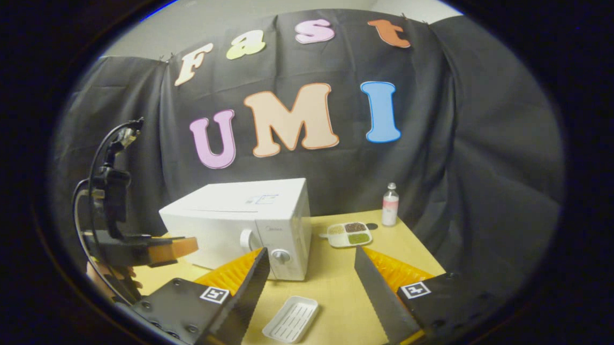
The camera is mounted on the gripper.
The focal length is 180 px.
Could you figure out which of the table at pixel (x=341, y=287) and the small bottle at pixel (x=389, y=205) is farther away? The small bottle
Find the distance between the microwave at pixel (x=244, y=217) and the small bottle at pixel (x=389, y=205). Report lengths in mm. 504 millimetres
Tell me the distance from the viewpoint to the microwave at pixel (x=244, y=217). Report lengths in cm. 33.5 centimetres
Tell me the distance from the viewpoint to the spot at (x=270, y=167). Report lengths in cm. 71.8 centimetres
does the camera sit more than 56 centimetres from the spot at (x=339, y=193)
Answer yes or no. Yes
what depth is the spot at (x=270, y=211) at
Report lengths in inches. 13.6 inches
